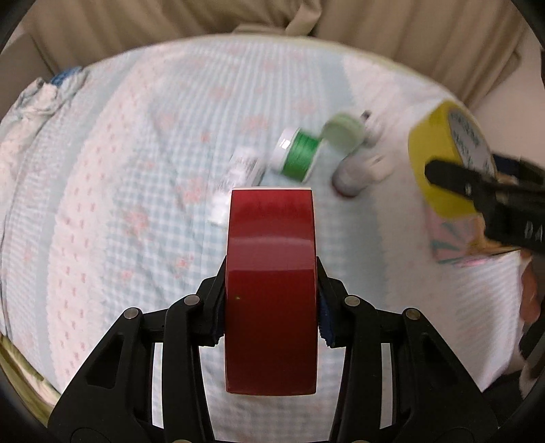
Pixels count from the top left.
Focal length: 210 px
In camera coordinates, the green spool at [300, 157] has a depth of 27 cm.
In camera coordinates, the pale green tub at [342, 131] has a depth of 32 cm.
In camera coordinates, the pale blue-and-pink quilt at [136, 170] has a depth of 29 cm.
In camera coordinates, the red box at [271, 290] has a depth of 9 cm.
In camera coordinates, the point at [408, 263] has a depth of 27 cm.
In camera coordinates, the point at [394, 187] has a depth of 32 cm.
